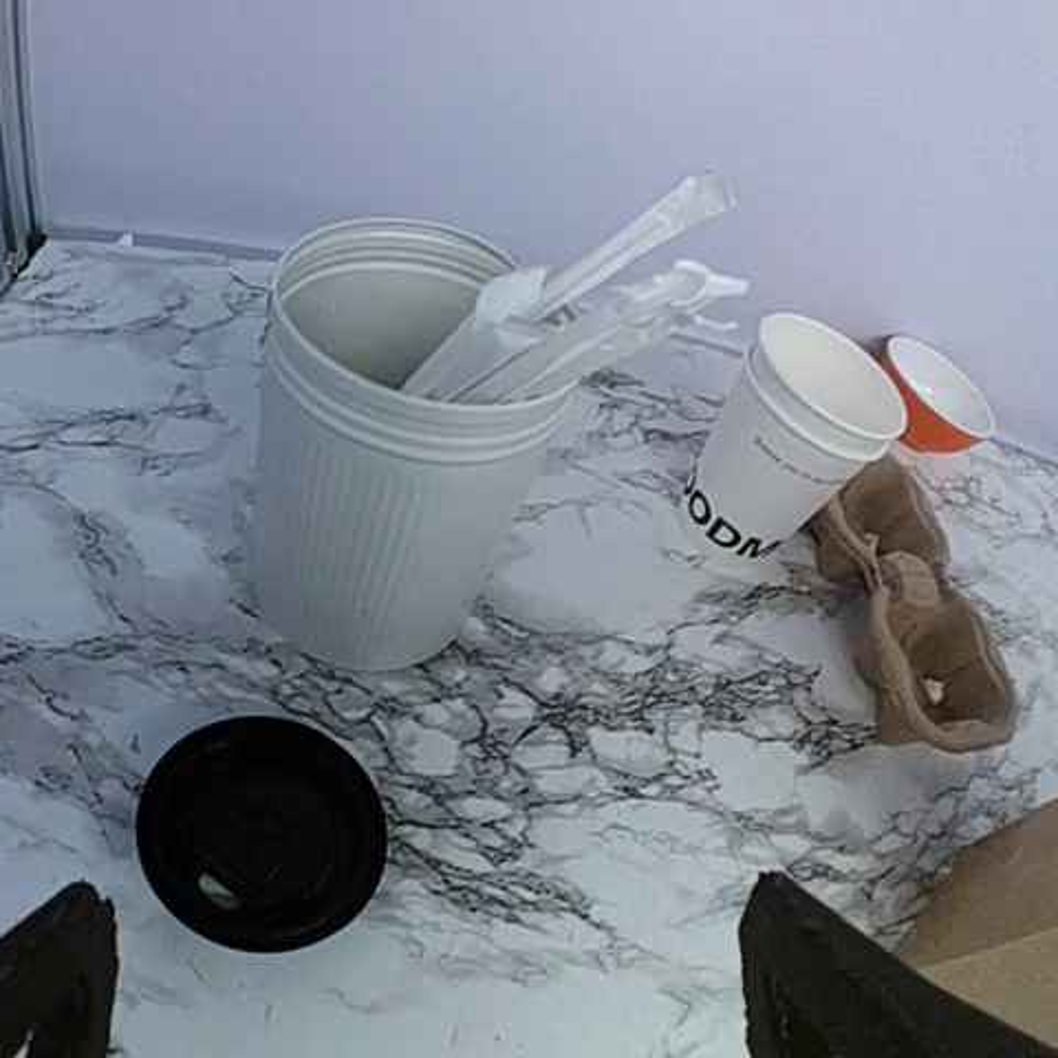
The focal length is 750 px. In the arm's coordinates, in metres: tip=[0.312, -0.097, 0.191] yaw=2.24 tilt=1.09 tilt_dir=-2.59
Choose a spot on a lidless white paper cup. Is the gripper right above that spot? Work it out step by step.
Lidless white paper cup: at (814, 408)
Spot straight below the gripper: (322, 988)
Error right in the image ≈ 0.193 m
Error up in the image ≈ 0.211 m
Image right, in the arm's axes = (cos(yaw), sin(yaw)) = (cos(2.24), sin(2.24)) = (-0.620, 0.784)
Image up, in the arm's axes = (-sin(yaw), cos(yaw)) = (-0.784, -0.620)
Move = error right × image right + error up × image up = 0.193 × (-0.620, 0.784) + 0.211 × (-0.784, -0.620) = (-0.285, 0.020) m
Target = tip + move = (0.312, -0.097) + (-0.285, 0.020) = (0.027, -0.077) m
Length of the move = √((-0.285)² + 0.020²) = 0.286 m
Lined up (within 0.02 m)? 0.286 ≥ 0.02, so no
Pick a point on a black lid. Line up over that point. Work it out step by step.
Black lid: at (261, 821)
Spot straight below the gripper: (322, 988)
Error right in the image ≈ -0.026 m
Error up in the image ≈ 0.061 m
Image right, in the arm's axes = (cos(yaw), sin(yaw)) = (cos(2.24), sin(2.24)) = (-0.620, 0.784)
Image up, in the arm's axes = (-sin(yaw), cos(yaw)) = (-0.784, -0.620)
Move = error right × image right + error up × image up = -0.026 × (-0.620, 0.784) + 0.061 × (-0.784, -0.620) = (-0.032, -0.058) m
Target = tip + move = (0.312, -0.097) + (-0.032, -0.058) = (0.280, -0.155) m
Length of the move = √((-0.032)² + (-0.058)²) = 0.066 m
Lined up before the move (within 0.02 m)? 0.066 ≥ 0.02, so no
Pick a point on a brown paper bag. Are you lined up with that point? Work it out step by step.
Brown paper bag: at (1010, 935)
Spot straight below the gripper: (322, 988)
Error right in the image ≈ 0.251 m
Error up in the image ≈ -0.019 m (measured in the arm's xy plane; from this camera angle, the point appears above the landing spot)
Image right, in the arm's axes = (cos(yaw), sin(yaw)) = (cos(2.24), sin(2.24)) = (-0.620, 0.784)
Image up, in the arm's axes = (-sin(yaw), cos(yaw)) = (-0.784, -0.620)
Move = error right × image right + error up × image up = 0.251 × (-0.620, 0.784) + (-0.019) × (-0.784, -0.620) = (-0.141, 0.209) m
Target = tip + move = (0.312, -0.097) + (-0.141, 0.209) = (0.171, 0.112) m
Length of the move = √((-0.141)² + 0.209²) = 0.252 m
Lined up (within 0.02 m)? 0.252 ≥ 0.02, so no
